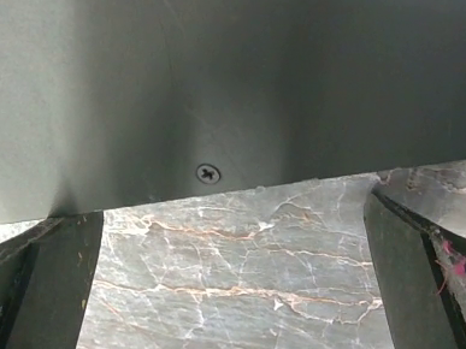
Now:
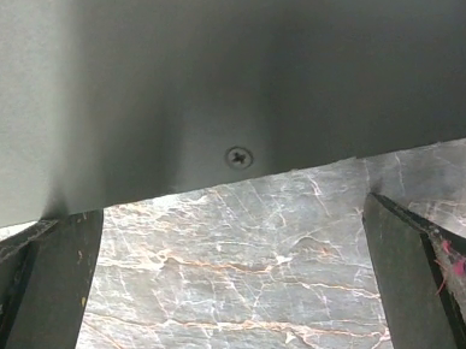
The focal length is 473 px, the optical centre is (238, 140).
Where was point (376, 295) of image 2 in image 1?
[361, 265]
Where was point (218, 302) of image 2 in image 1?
[205, 268]
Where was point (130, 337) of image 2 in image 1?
[124, 301]
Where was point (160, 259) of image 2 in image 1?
[145, 224]
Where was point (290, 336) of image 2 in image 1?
[278, 303]
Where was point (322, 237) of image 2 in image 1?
[302, 203]
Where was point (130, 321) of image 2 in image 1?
[122, 286]
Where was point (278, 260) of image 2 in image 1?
[261, 226]
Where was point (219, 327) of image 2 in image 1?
[208, 293]
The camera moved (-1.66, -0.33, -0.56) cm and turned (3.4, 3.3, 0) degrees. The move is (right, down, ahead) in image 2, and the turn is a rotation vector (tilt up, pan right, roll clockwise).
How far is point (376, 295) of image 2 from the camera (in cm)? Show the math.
Match in image 1: (361, 265)
Lens distortion: small
Corrected for the turn = (361, 265) rotated by (-3.4, -3.3, 0) degrees = (334, 294)
Parallax in x = 334 - 376 = -42 px
Pixels from centre = 334 - 238 = 96 px
Depth = (focal length * move right - pixels from centre * move ahead) / parallax = (473 * (-1.66) - 96 * (-0.56)) / (-42) = (-785.18 - (-53.76)) / (-42) = -731.42 / (-42) = 17.4 cm
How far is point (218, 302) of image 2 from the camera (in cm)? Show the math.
Match in image 1: (205, 268)
Lens distortion: small
Corrected for the turn = (205, 268) rotated by (-3.4, -3.3, 0) degrees = (177, 299)
Parallax in x = 177 - 218 = -41 px
Pixels from centre = 177 - 238 = -61 px
Depth = (focal length * move right - pixels from centre * move ahead) / parallax = (473 * (-1.66) - (-61) * (-0.56)) / (-41) = (-785.18 - 34.16) / (-41) = -819.34 / (-41) = 20.0 cm
